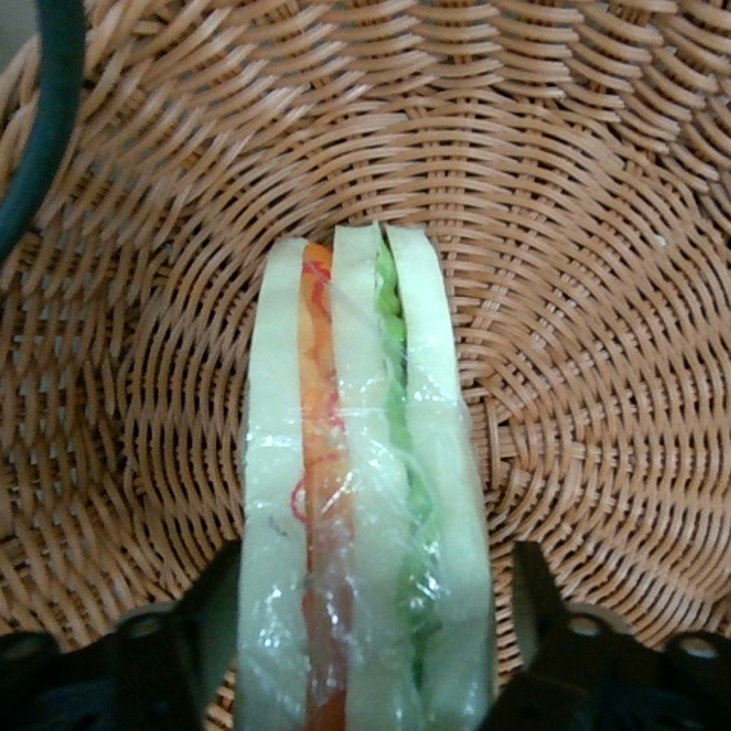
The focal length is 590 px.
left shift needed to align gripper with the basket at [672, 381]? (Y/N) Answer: N.
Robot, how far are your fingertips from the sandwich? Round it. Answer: I estimate 5 cm.
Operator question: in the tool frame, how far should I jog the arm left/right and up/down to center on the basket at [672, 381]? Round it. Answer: It's 9 cm to the right and 5 cm up in the gripper's frame.
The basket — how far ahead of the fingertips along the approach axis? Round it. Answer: 3 cm in the pointing direction.
